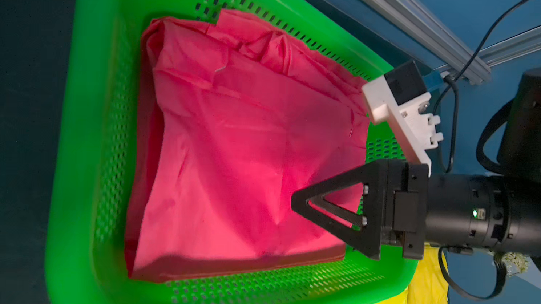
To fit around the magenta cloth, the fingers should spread twenty-four centimetres.
